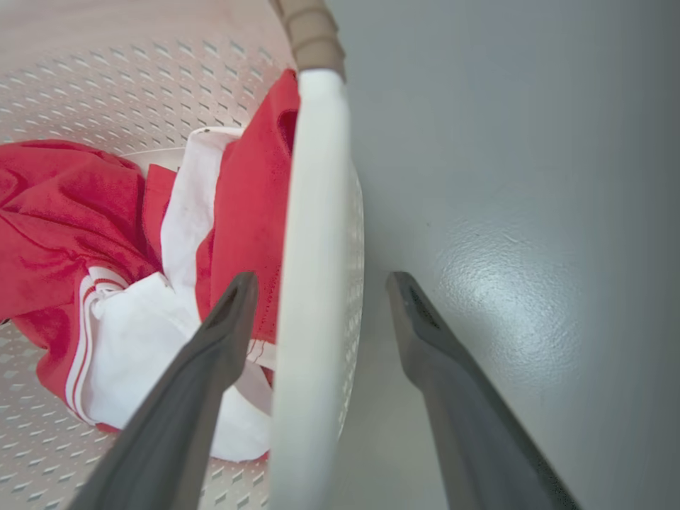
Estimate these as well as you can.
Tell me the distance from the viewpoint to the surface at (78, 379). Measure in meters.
0.168 meters.
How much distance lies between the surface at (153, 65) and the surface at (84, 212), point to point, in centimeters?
8.6 centimeters.
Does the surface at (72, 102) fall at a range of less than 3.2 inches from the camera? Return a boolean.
False
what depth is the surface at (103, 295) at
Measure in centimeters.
16.6 centimeters.
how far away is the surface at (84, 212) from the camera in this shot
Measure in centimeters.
17.2 centimeters.
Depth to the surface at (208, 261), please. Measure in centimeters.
16.2 centimeters.
